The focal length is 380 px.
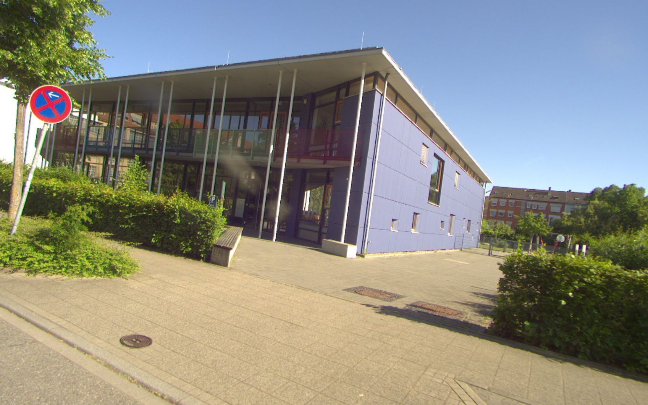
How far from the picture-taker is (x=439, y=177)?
24.0 m

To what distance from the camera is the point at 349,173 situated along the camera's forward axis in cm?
1484

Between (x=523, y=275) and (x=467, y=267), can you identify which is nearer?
(x=523, y=275)

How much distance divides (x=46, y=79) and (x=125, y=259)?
387cm

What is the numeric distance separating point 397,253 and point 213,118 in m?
12.5

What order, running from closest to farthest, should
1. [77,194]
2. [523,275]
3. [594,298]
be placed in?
[594,298], [523,275], [77,194]

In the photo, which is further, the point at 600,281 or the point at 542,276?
the point at 542,276

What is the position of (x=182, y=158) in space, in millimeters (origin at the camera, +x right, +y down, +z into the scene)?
(-7508, -2253, 20008)

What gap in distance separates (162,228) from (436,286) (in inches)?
270

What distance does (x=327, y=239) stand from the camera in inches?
610

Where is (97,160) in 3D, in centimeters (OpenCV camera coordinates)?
(-1653, -291, 2760)

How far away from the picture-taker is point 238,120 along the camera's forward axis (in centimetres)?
2489

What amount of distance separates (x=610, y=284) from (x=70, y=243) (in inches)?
302

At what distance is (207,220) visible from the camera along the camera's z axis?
831 cm

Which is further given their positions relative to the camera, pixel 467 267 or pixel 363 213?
pixel 467 267

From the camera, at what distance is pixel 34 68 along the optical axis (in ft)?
20.9

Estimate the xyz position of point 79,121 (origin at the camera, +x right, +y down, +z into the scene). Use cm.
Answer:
(-1761, -560, 2728)

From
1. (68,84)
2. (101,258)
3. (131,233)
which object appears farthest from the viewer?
(131,233)

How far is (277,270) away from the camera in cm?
855

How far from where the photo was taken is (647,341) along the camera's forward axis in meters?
4.49

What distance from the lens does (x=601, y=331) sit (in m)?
4.69

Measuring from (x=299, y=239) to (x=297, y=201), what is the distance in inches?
68.8

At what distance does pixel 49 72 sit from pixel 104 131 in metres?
18.9
